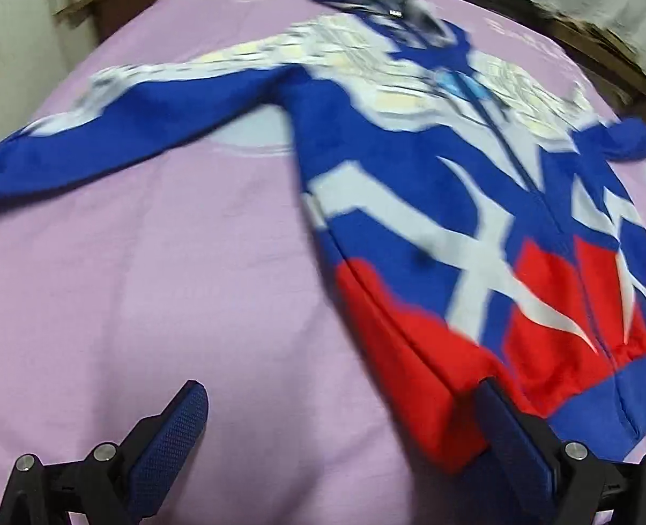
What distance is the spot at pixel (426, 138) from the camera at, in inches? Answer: Around 8.5 in
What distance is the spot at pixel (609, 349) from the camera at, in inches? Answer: Around 5.7 in
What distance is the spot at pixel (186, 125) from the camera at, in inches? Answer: Around 7.5 in
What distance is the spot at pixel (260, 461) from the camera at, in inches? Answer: Around 4.4 in
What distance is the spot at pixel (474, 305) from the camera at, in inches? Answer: Around 5.9 in
